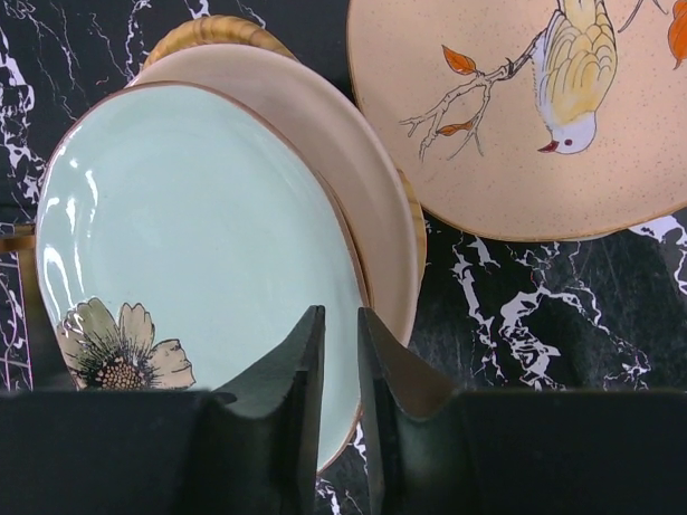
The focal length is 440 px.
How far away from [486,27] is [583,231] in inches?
4.55

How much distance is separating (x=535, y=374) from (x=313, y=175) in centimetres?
18.8

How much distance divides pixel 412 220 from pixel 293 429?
139 millimetres

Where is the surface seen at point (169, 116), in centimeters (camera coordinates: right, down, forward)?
(-7.4, -6.0, 18.5)

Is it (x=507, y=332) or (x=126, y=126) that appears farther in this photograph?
(x=507, y=332)

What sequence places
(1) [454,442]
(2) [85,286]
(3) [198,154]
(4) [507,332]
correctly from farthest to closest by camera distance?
(4) [507,332]
(2) [85,286]
(3) [198,154]
(1) [454,442]

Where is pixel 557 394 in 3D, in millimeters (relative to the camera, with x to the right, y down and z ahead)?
(17, 11, 34)

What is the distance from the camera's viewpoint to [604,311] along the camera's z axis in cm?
24.3

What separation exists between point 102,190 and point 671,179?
27.0 centimetres

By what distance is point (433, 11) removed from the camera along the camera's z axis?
0.229m

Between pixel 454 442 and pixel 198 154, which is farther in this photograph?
pixel 198 154

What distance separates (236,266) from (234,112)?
6.7cm

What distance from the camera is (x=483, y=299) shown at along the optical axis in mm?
265

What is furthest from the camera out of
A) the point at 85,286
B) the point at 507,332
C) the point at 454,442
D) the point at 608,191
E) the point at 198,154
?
the point at 507,332

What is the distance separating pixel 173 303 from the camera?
0.218 m

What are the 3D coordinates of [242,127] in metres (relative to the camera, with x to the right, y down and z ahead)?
(-0.039, -0.051, 0.171)

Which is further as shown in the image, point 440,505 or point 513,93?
point 513,93

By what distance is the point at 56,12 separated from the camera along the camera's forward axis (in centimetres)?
35.0

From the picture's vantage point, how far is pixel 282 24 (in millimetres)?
284

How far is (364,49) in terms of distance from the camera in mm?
233

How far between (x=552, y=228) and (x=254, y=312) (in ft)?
0.486

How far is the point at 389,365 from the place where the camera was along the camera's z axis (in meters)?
0.092

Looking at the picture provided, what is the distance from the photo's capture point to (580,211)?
21.1 centimetres
